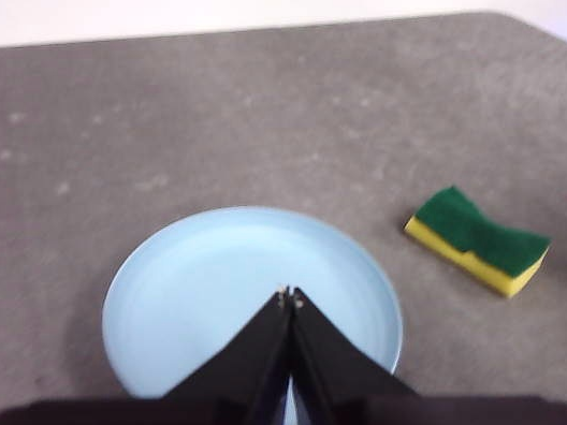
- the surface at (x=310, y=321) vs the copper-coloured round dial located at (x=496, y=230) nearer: Copper-coloured round dial not found.
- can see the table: Yes.
